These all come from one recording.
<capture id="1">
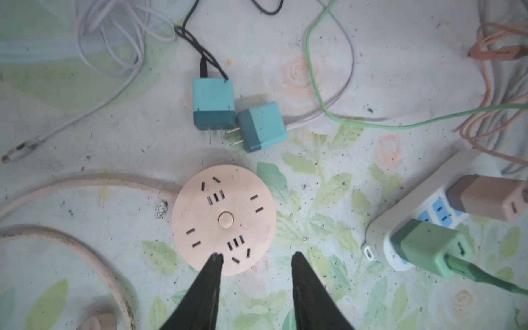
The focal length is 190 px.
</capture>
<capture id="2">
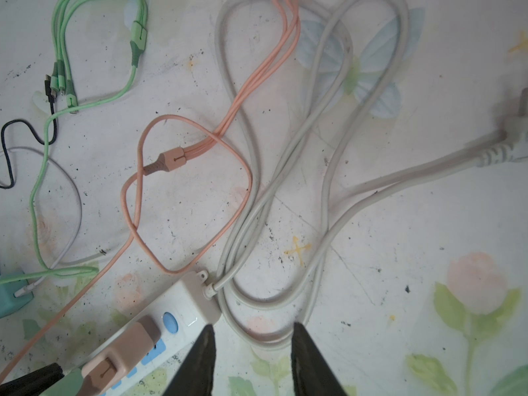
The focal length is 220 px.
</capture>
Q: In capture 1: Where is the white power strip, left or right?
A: right
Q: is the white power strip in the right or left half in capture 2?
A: left
